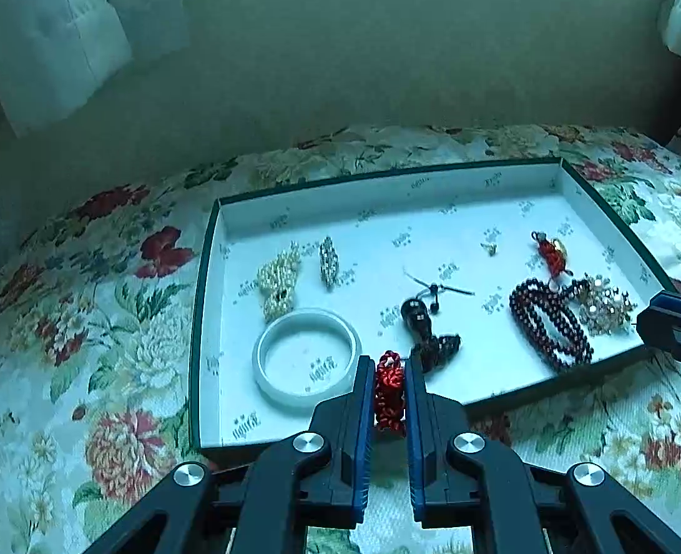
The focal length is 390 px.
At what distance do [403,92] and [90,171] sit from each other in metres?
0.463

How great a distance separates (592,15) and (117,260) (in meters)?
0.755

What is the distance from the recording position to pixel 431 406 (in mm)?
93

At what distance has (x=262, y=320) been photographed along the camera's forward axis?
0.265 meters

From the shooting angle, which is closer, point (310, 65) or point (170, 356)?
point (170, 356)

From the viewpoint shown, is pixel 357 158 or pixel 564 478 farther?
pixel 357 158

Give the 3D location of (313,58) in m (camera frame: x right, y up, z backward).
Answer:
(-0.042, 0.280, -0.440)

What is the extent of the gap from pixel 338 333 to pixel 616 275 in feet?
0.758

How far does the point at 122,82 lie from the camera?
0.398m

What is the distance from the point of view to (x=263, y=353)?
243 mm

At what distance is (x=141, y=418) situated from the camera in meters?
0.220

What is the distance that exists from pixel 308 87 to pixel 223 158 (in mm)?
147

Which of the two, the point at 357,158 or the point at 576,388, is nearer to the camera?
the point at 576,388

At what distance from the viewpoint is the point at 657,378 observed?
194mm

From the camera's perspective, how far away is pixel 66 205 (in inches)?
17.90

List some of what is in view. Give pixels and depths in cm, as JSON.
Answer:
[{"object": "small silver brooch", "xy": [329, 262], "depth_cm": 28.7}, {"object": "red knot", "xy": [389, 396], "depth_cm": 11.8}, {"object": "tray", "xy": [203, 308], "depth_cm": 24.5}]

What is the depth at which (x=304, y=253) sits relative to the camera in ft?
1.008

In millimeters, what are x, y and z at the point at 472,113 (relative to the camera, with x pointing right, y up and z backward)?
(196, 251, -529)
